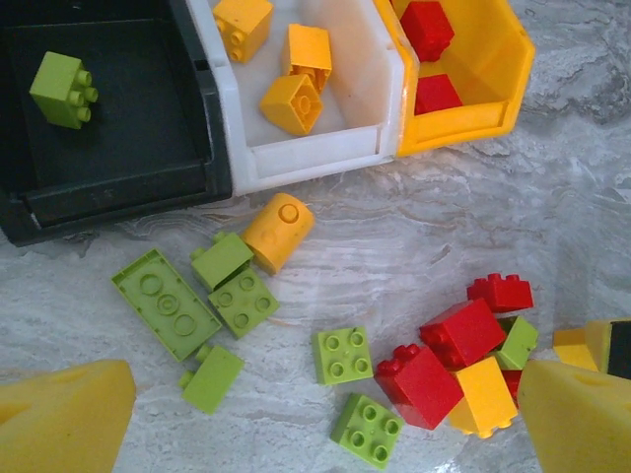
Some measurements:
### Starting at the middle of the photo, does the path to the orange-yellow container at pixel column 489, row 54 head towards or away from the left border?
Away from

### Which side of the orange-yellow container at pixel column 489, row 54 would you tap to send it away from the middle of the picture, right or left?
Left

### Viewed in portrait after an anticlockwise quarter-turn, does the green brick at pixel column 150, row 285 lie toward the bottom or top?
Bottom

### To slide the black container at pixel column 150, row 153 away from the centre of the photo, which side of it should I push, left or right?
Right

